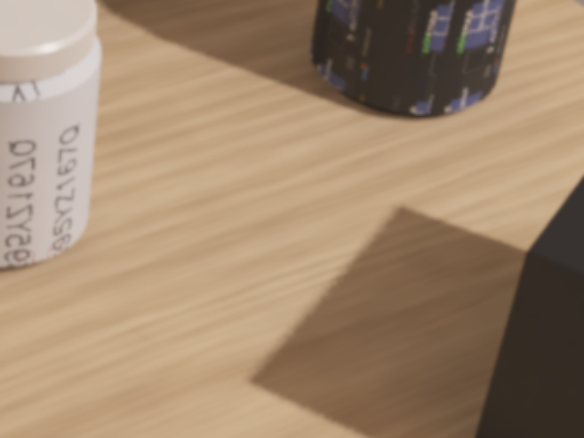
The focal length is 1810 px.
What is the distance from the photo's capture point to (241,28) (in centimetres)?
88.6

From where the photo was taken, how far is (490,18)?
0.816 meters

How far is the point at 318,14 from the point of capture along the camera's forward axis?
2.778 feet

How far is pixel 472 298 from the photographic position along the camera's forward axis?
74.3 cm

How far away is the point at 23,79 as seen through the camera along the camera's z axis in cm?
66.1
